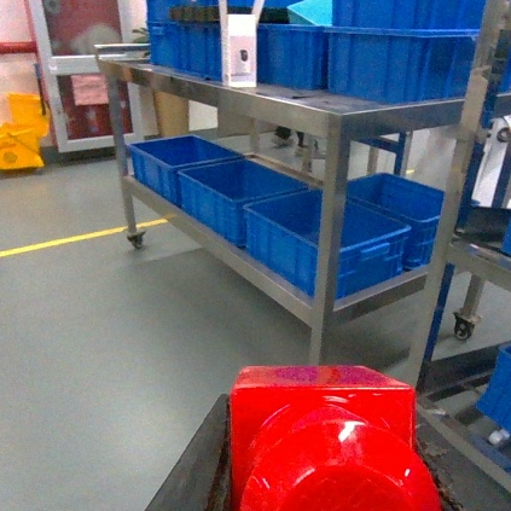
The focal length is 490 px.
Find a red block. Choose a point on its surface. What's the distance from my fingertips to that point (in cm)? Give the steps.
Where the fingertips would meet: pixel (307, 411), depth ~ 10.1 cm
Red block: pixel (335, 495), depth ~ 6.3 cm
Ahead = object depth - fingertip depth = 6.3 - 10.1 = -3.8 cm
Right of the fingertips ~ 0.0 cm
Down from the fingertips ~ 0.3 cm
Total distance = sqrt(ahead**2 + right**2 + down**2) = sqrt((-3.8)**2 + 0.0**2 + 0.3**2) = 3.8 cm
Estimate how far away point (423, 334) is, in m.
1.100
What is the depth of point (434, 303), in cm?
105.1
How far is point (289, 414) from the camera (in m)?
0.081
